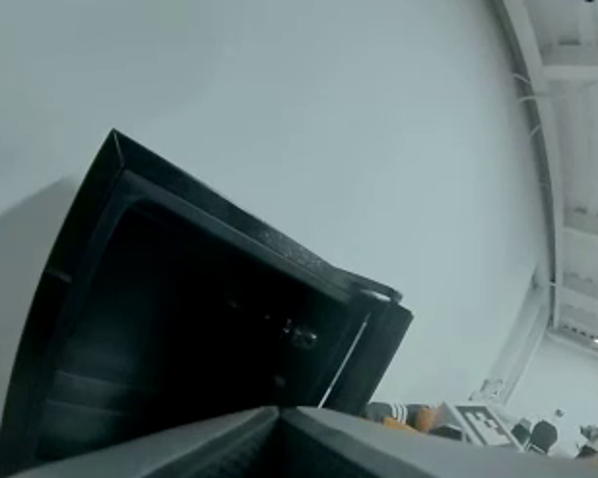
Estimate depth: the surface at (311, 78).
72.3 cm
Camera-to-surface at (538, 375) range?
371.0 cm
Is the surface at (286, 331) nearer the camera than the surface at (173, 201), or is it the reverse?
the surface at (173, 201)
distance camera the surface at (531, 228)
223.3 cm
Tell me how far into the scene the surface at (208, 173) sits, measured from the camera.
62.2 cm
